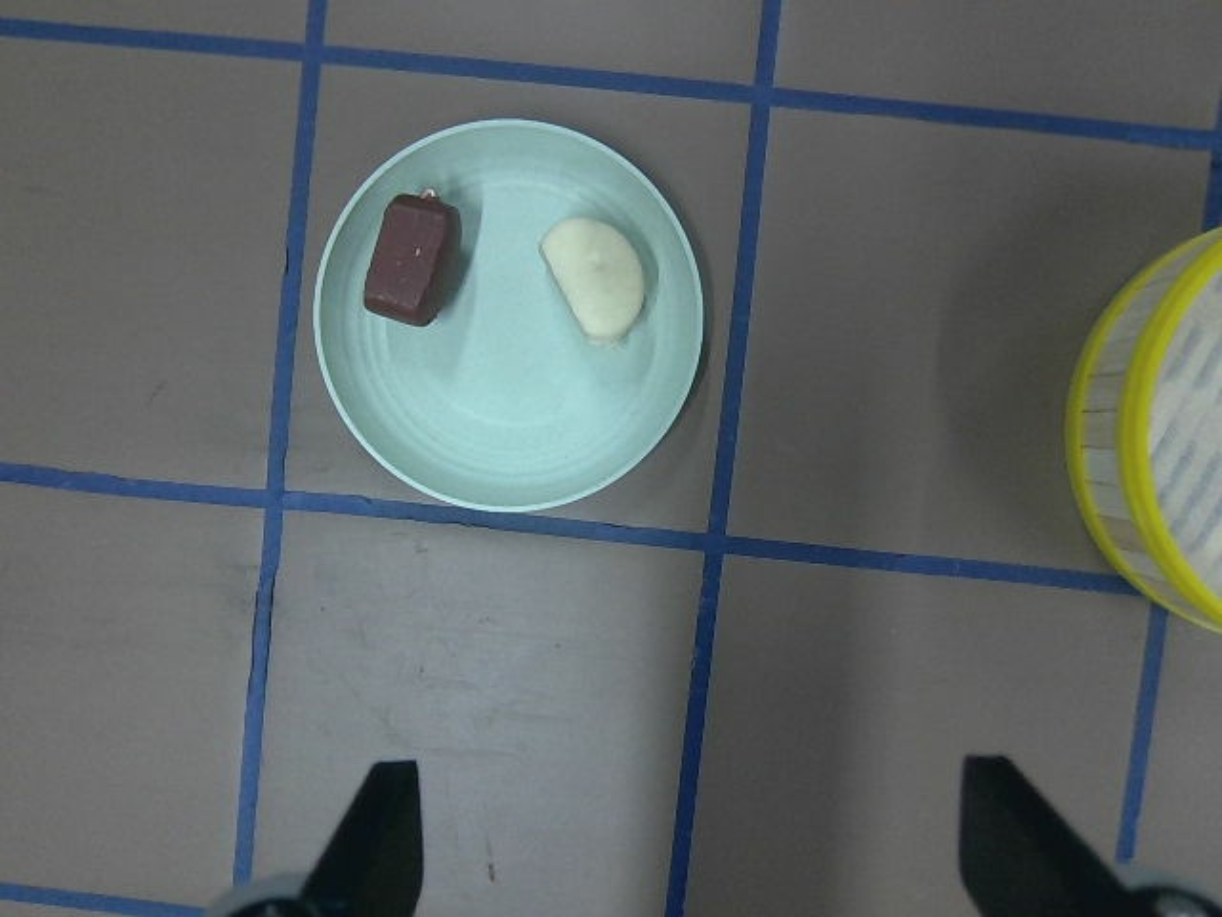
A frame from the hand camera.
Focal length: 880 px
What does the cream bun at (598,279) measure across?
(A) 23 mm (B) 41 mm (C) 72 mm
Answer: B
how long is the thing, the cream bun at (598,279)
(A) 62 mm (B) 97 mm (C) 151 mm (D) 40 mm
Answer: A
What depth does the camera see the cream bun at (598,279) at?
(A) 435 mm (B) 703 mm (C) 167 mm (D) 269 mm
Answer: A
